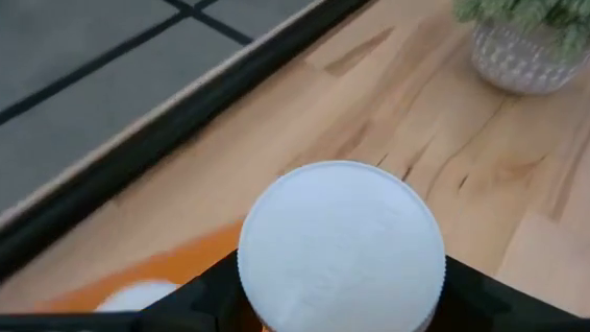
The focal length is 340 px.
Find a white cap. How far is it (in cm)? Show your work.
Pixel: (341, 256)
Edge pixels: (238, 259), (445, 259)
Apparent span = 445 - 238 = 207 px
Physical span ≈ 4.4 cm
Depth = focal length · physical span / apparent span = 340 · 4.4 / 207 = 7.2 cm
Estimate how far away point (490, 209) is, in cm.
23.3
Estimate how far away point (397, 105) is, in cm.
28.5
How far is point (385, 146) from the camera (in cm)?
26.1
